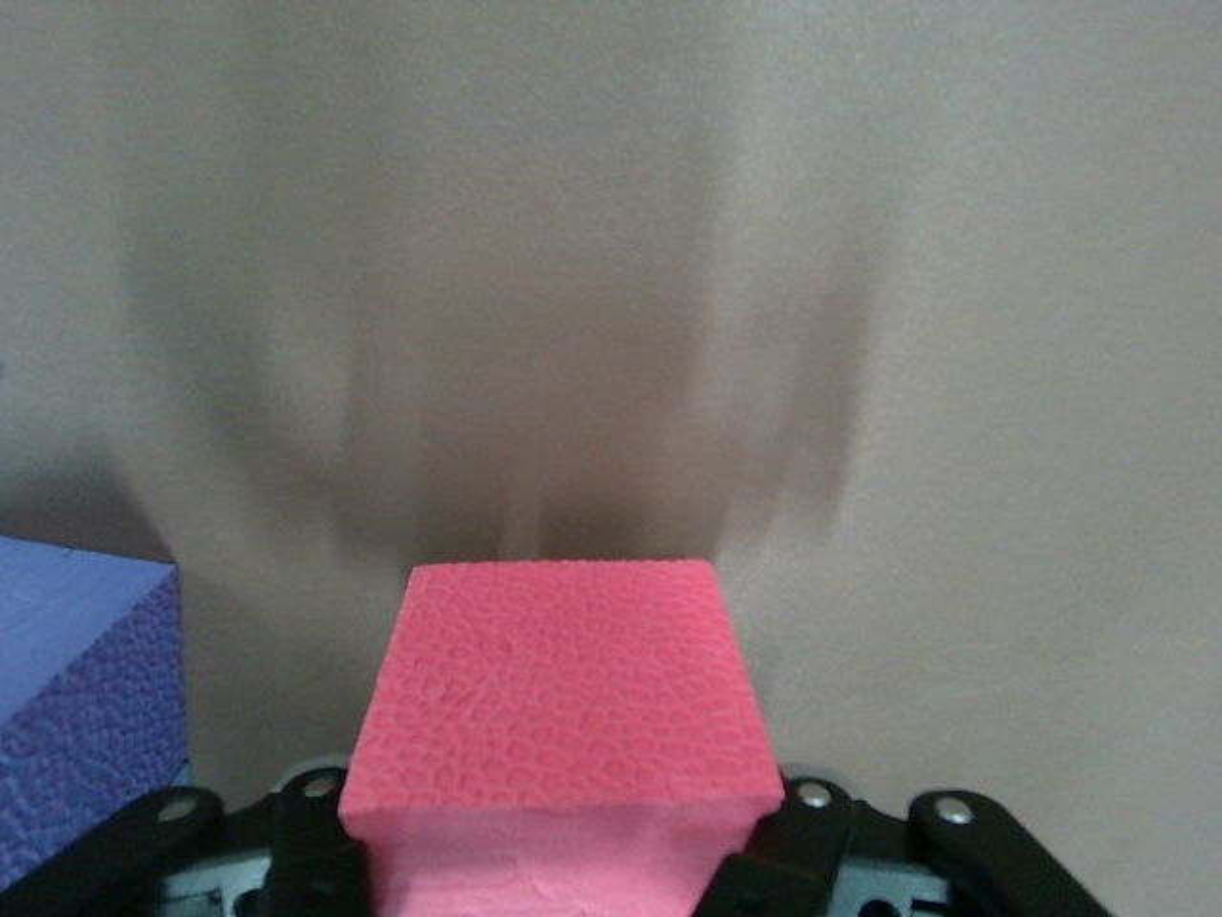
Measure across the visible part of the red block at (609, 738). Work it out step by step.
Actual size ≈ 6.2 cm
Edge pixels: (359, 738), (766, 738)
Size in the image = 766 - 359 = 407 px
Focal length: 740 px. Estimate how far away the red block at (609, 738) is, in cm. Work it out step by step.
Depth = focal length × actual size / size in the image = 740 × 6.2 / 407 = 11.3 cm
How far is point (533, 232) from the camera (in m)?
0.139
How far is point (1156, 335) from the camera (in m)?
0.147
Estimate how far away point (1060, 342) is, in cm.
14.7
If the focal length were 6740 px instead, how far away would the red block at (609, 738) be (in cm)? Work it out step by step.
Depth = focal length × actual size / size in the image = 6740 × 6.2 / 407 = 102.7 cm
